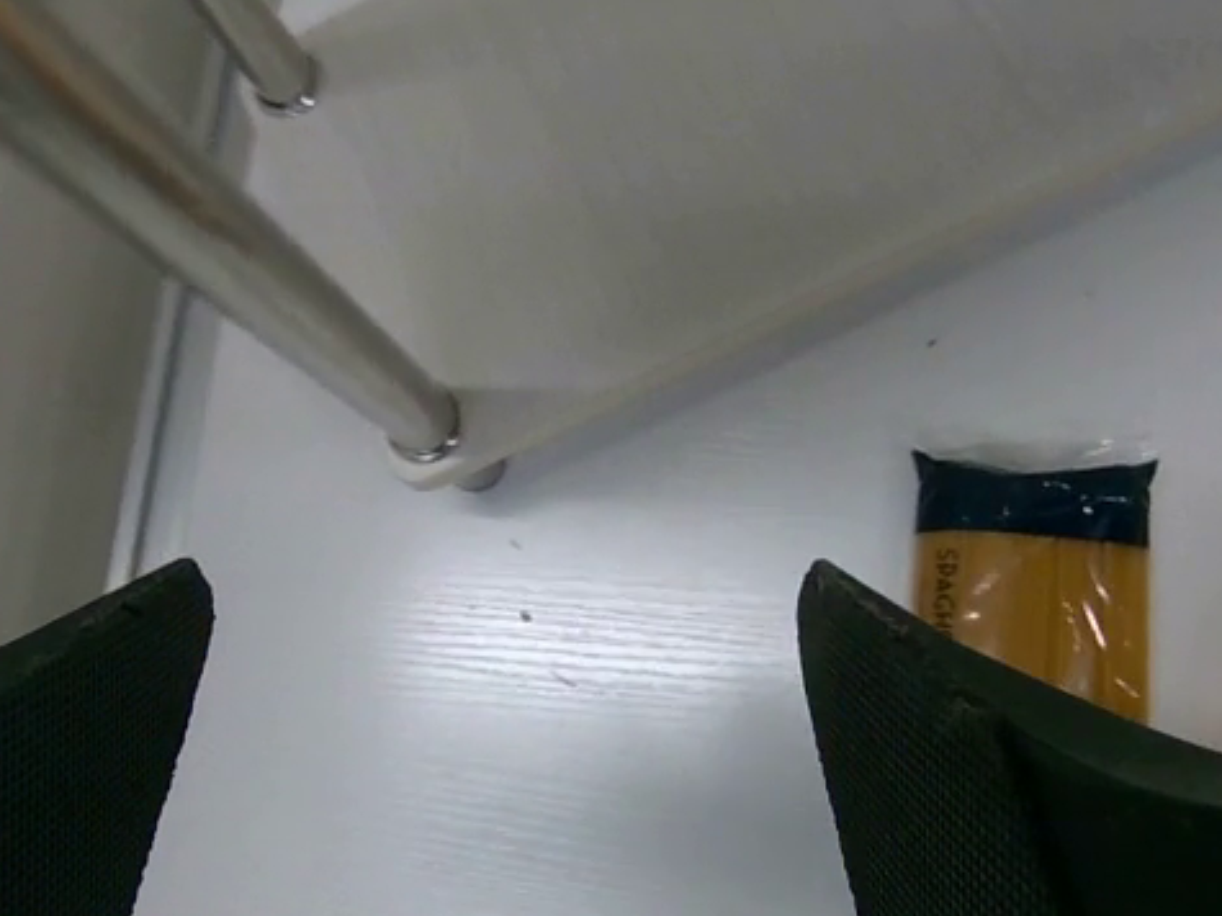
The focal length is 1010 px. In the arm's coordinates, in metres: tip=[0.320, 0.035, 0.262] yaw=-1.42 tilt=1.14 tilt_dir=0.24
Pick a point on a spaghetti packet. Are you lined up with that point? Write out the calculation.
Spaghetti packet: at (1032, 577)
Going straight down, the gripper lands at: (645, 666)
Offset right in the picture: about 0.137 m
Offset up in the picture: about 0.029 m
Picture right, in the arm's axes = (cos(yaw), sin(yaw)) = (cos(-1.42), sin(-1.42)) = (0.150, -0.989)
Picture up, in the arm's axes = (-sin(yaw), cos(yaw)) = (0.989, 0.150)
Move = offset right * picture right + offset up * picture up = 0.137 * (0.150, -0.989) + 0.029 * (0.989, 0.150) = (0.049, -0.131) m
New position = tip + move = (0.320, 0.035) + (0.049, -0.131) = (0.369, -0.096) m
Length of the move = sqrt(0.049^2 + (-0.131)^2) = 0.140 m
Lined up (within 0.02 m)? 0.140 >= 0.02, so no
